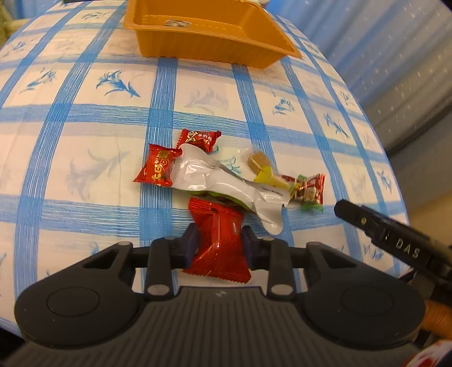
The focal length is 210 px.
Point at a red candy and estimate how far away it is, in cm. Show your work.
Pixel: (204, 140)
Endpoints: (180, 136), (215, 142)
Apparent span = √((215 − 180)² + (142 − 136)²) = 36 px
Actual span ≈ 3.5 cm
Distance from the camera = focal length × actual span / apparent span = 210 × 3.5 / 36 = 20.4 cm
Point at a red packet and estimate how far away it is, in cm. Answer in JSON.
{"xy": [219, 258], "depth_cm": 13.3}
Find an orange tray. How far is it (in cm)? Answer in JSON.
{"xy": [208, 22], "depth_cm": 34.9}
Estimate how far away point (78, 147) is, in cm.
16.6
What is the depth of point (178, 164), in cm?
18.0
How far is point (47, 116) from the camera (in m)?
0.164
